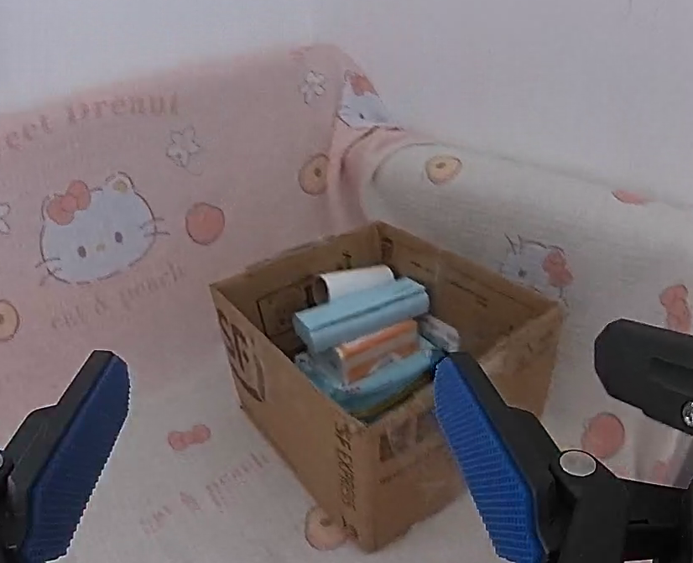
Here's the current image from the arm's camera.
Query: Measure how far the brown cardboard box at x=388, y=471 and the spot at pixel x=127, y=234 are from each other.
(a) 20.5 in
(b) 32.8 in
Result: a
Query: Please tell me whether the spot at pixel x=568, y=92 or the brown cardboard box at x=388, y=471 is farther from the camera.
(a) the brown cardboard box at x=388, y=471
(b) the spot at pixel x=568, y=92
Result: b
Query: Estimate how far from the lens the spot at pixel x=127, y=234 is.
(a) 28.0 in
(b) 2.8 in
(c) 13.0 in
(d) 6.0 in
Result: a
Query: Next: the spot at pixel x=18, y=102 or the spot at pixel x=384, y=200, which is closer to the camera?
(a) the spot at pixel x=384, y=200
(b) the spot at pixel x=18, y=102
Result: b
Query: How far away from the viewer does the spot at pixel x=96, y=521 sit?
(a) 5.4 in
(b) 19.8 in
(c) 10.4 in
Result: b
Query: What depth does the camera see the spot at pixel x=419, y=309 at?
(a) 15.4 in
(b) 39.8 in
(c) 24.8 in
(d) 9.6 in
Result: c
